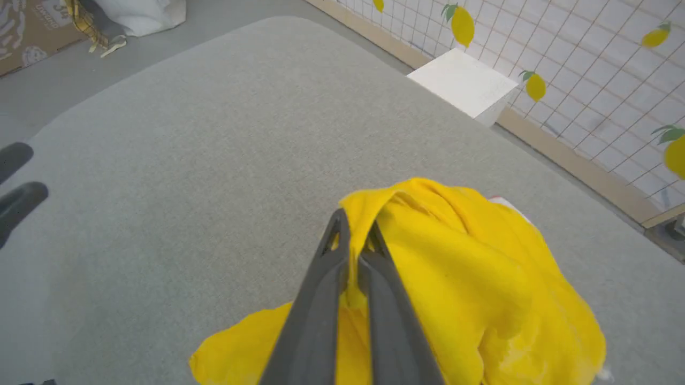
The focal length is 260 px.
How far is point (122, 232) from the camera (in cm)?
25.5
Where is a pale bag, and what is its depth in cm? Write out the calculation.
Location: (139, 13)
Edge pixels: (109, 18), (185, 18)
Span in the image = 185 − 109 = 76 px
Real span ≈ 30.0 cm
Depth = focal length × real span / span in the image = 260 × 30.0 / 76 = 102.6 cm
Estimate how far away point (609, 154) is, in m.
0.61
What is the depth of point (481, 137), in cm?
31.3
